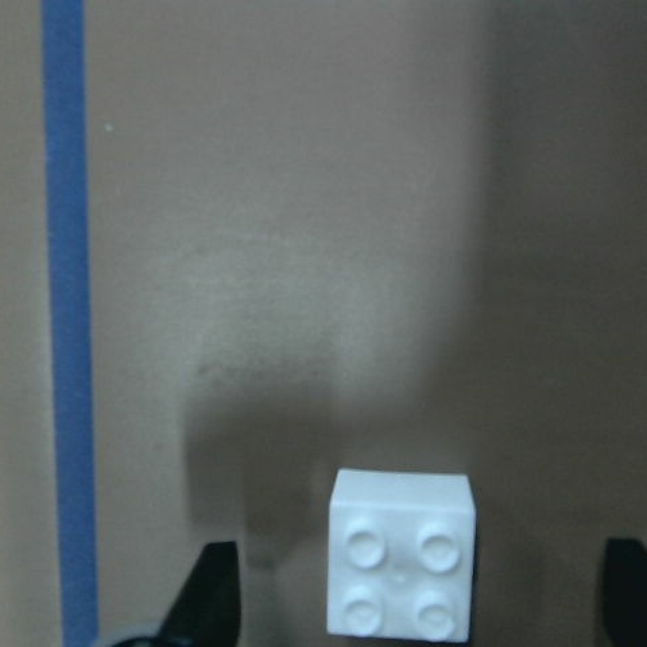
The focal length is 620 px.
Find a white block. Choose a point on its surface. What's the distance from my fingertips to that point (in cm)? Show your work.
Where the fingertips would meet: pixel (425, 550), depth ≈ 16.0 cm
White block: pixel (402, 529), depth ≈ 14.2 cm
Ahead = object depth - fingertip depth = 14.2 - 16.0 = -1.8 cm
Right of the fingertips ≈ -0.7 cm
Down from the fingertips ≈ -1.1 cm
Straight-line distance = sqrt(ahead^2 + right^2 + down^2) = sqrt((-1.8)^2 + (-0.7)^2 + (-1.1)^2) = 2.2 cm
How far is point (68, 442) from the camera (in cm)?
16.3
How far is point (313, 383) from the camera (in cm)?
15.8
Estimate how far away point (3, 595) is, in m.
0.17
